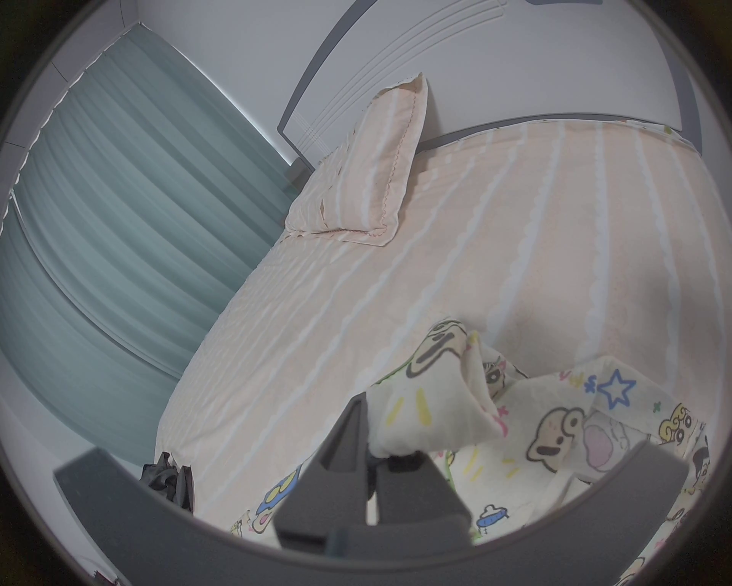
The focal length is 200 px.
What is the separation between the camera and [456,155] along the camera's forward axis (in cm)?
35.8

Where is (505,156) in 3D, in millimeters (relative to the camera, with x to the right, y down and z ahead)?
(251, -245, 263)

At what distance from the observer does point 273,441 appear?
206 mm

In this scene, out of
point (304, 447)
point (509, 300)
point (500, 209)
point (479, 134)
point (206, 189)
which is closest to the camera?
point (509, 300)

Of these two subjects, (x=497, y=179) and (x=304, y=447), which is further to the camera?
(x=497, y=179)

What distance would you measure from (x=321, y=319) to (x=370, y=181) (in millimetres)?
270

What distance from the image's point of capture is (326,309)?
0.31m

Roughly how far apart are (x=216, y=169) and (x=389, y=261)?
141.5cm

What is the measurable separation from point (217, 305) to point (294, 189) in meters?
1.00

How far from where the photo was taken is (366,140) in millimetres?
367

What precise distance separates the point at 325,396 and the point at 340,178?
0.42 meters

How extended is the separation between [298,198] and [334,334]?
718 mm

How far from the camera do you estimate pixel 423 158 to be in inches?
17.22

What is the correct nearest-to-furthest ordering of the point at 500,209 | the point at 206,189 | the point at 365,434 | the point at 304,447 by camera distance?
the point at 365,434, the point at 304,447, the point at 500,209, the point at 206,189

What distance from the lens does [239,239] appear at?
117.3cm

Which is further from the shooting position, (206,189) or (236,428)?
(206,189)

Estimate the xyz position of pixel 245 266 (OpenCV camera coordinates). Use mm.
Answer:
(-835, -182, 1232)

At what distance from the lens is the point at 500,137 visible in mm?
291

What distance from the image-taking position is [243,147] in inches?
39.44

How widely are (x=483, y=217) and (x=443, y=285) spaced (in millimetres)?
117

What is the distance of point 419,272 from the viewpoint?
0.776 ft

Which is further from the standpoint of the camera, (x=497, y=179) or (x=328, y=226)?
(x=328, y=226)

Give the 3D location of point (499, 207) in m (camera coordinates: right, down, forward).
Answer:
(0.175, -0.112, 0.216)
